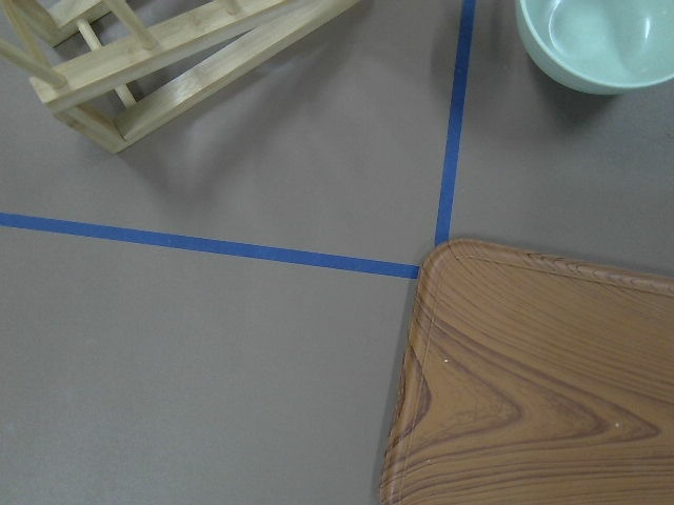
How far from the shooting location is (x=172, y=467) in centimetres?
35.8

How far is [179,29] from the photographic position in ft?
0.977

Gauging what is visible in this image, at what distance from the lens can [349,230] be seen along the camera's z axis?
367 mm

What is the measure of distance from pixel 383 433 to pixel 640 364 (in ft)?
0.615

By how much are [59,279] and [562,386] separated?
1.239 ft

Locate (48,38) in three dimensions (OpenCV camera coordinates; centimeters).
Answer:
(-22.0, -16.6, 37.2)

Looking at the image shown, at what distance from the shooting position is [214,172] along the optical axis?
1.224 feet

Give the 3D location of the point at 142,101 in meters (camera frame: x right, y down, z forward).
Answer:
(-0.144, -0.114, 0.362)

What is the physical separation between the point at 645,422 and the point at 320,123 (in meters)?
0.316

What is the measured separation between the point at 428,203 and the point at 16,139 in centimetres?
32.2

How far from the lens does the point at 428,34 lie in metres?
0.375

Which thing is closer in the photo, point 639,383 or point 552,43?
point 639,383

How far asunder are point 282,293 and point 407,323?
9.5cm

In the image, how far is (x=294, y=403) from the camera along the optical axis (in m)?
0.359

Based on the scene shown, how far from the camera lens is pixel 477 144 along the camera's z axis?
36.8 cm

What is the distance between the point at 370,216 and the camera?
0.367 m

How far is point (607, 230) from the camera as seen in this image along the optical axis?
360 mm

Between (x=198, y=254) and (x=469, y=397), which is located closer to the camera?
(x=469, y=397)

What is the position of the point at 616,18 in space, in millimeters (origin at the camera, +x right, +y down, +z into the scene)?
(208, -177, 363)

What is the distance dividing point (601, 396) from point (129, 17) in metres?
0.386

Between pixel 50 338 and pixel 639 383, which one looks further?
pixel 50 338
